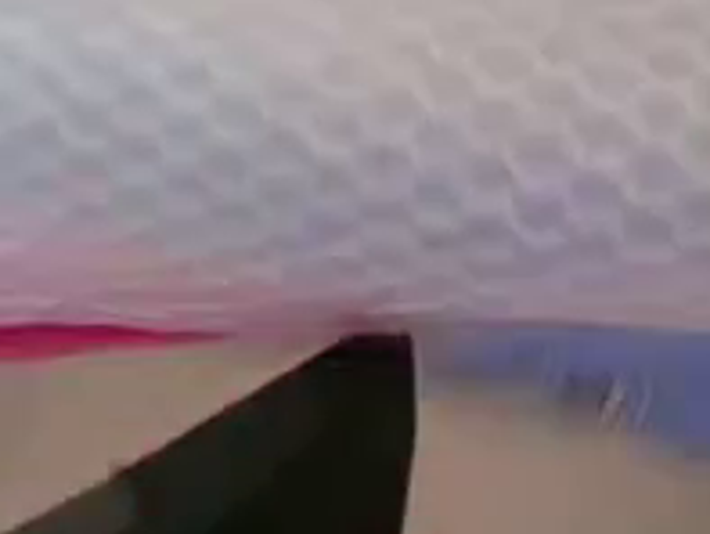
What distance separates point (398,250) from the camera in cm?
11.4
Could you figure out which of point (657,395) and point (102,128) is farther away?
point (657,395)
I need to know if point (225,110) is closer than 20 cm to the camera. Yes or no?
yes
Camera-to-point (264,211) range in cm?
11.5
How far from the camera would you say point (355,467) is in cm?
8.9
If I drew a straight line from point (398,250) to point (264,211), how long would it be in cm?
1.3
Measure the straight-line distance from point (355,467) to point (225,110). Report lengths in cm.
4.1
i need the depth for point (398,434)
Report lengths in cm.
10.0
